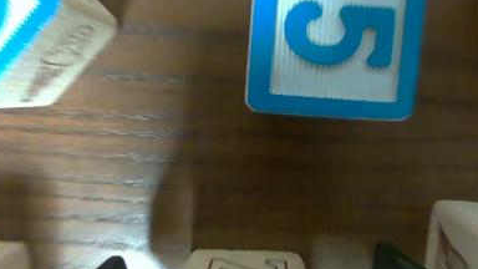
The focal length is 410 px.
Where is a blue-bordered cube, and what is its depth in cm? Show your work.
Pixel: (337, 10)
Opposite edges: (252, 24), (421, 36)
Span in the image = √((421 - 252)² + (36 - 24)²) = 169 px
Actual span ≈ 3.0 cm
Depth = focal length × actual span / span in the image = 410 × 3.0 / 169 = 7.3 cm
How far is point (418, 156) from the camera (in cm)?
10.3
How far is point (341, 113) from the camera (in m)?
0.073
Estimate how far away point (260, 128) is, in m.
0.105
